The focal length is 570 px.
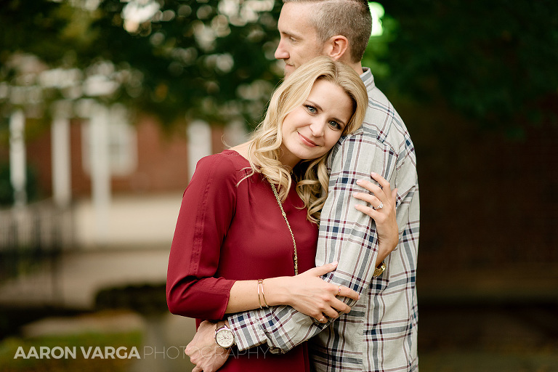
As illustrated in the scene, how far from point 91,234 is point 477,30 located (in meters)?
12.4

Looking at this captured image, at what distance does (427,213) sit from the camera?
857cm

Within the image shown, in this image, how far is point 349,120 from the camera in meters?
2.09

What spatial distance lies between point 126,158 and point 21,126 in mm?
15182

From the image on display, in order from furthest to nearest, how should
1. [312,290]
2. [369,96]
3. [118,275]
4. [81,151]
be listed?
[81,151], [118,275], [369,96], [312,290]

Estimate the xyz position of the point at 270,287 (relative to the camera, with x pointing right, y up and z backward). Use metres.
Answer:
(-0.03, -0.34, -1.89)

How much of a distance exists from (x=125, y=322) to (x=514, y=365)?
14.0 ft

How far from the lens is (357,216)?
1.95 metres

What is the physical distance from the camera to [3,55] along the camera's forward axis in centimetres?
602

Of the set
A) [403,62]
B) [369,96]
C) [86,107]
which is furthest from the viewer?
[86,107]

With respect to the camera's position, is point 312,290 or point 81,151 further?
point 81,151

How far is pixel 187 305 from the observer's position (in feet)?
6.20

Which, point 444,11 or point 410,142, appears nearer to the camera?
point 410,142

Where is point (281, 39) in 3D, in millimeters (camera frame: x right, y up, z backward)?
(11, 612, -2369)

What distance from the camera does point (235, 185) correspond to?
1947 millimetres

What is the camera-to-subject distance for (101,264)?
1119 cm

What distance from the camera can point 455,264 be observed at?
8.62 metres

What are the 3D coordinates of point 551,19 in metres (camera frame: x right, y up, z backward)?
(2.11, 1.28, -4.38)

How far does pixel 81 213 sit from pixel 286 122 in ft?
59.3

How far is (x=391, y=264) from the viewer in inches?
86.7

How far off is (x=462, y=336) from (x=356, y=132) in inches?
221

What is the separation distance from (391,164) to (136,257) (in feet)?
34.7

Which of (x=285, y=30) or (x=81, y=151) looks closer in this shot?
(x=285, y=30)
